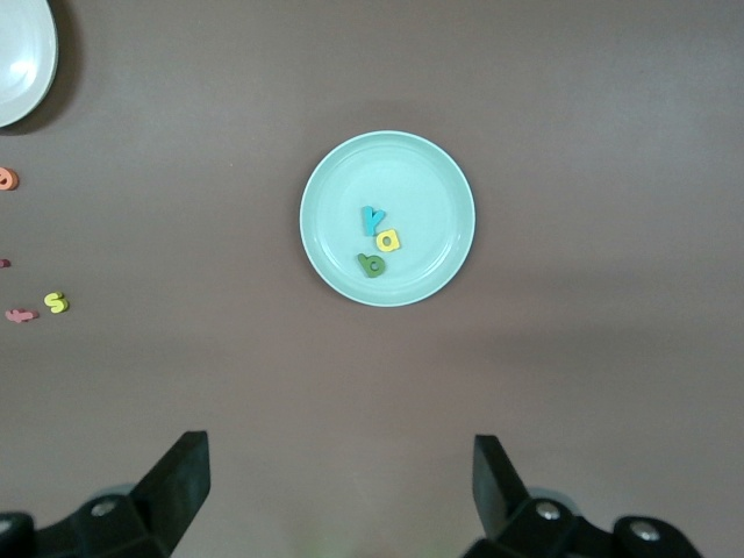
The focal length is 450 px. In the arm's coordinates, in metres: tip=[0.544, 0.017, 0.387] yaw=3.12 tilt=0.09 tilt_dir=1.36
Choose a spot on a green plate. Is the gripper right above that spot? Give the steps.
Green plate: pixel (396, 173)
Where the gripper would land: (367, 266)
Error right in the image ≈ 0.035 m
Error up in the image ≈ 0.108 m
Image right, in the arm's axes = (cos(yaw), sin(yaw)) = (cos(3.12), sin(3.12)) = (-1.000, 0.022)
Image up, in the arm's axes = (-sin(yaw), cos(yaw)) = (-0.022, -1.000)
Move = error right · image right + error up · image up = 0.035 · (-1.000, 0.022) + 0.108 · (-0.022, -1.000) = (-0.037, -0.107) m
New position = tip + move = (0.544, 0.017) + (-0.037, -0.107) = (0.507, -0.090) m
Length of the move = √((-0.037)² + (-0.107)²) = 0.113 m
Lined up (within 0.02 m)? 0.113 ≥ 0.02, so no
